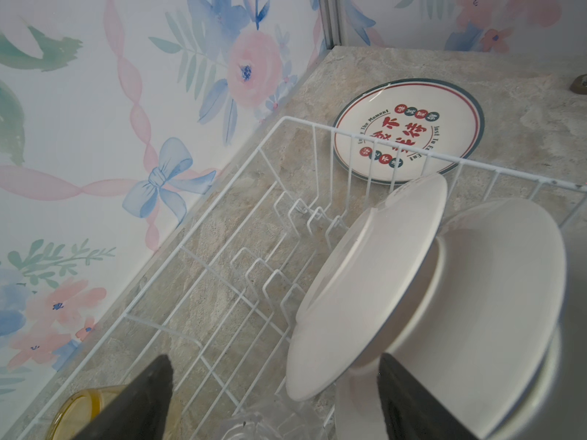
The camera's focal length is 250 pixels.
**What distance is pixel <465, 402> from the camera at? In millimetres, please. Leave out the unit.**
105

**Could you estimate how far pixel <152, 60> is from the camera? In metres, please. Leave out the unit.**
0.347

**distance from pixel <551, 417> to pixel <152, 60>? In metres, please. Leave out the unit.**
0.492

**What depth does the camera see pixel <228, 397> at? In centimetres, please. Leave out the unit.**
27.9

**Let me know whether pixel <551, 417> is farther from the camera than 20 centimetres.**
no

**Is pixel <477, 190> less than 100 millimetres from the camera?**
no

